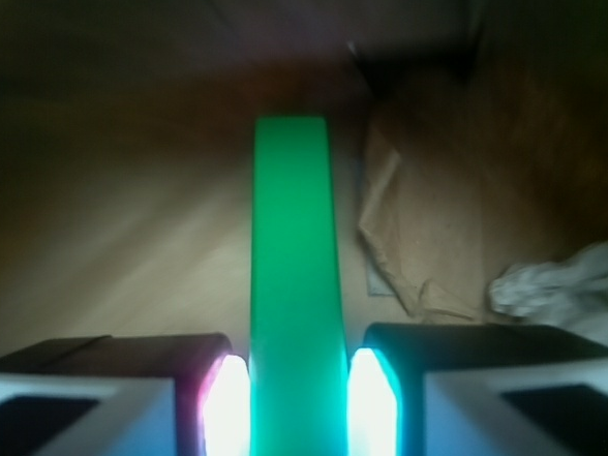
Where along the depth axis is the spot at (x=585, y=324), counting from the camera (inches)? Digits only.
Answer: 3.4
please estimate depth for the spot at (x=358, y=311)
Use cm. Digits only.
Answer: 11.6
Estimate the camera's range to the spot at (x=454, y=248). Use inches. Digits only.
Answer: 4.8
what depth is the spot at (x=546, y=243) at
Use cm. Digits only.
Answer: 12.2
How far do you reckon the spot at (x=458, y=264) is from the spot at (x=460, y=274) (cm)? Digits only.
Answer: 0.4
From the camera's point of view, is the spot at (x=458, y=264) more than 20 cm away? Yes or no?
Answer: No.
